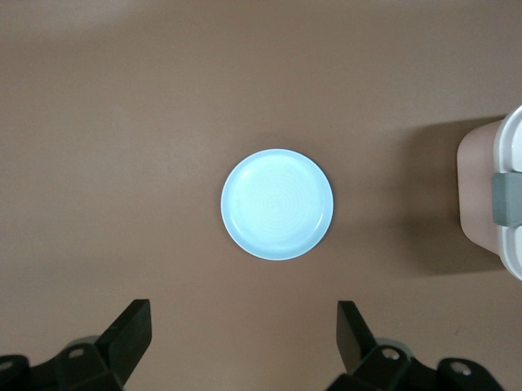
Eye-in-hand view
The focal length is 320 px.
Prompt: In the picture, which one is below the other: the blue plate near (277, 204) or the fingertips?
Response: The fingertips appear below the blue plate near (277, 204) in the picture.

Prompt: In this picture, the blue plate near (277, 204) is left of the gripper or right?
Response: Confirmed: right.

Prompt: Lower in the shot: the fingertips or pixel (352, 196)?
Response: In the shot, the fingertips appear lower than pixel (352, 196).

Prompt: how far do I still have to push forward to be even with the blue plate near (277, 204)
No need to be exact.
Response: Close to 37 centimetres.

